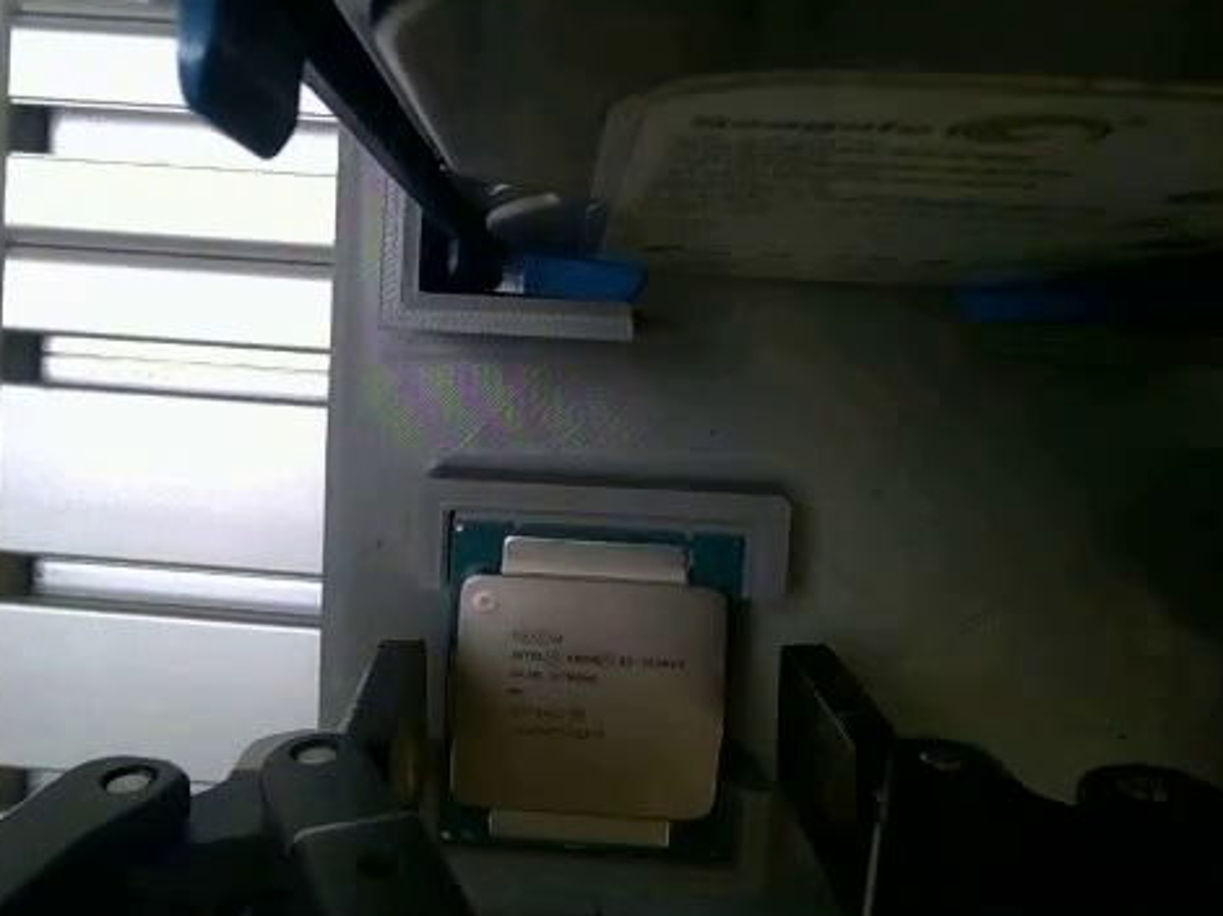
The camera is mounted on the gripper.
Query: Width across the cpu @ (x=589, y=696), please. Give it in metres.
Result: 0.042 metres
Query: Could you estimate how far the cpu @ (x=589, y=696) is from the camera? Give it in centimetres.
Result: 15.4 centimetres
